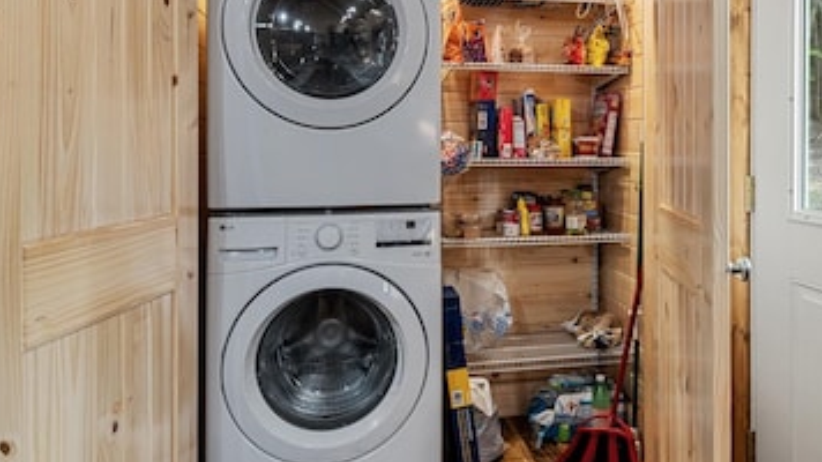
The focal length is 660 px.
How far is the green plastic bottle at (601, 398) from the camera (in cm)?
258.7
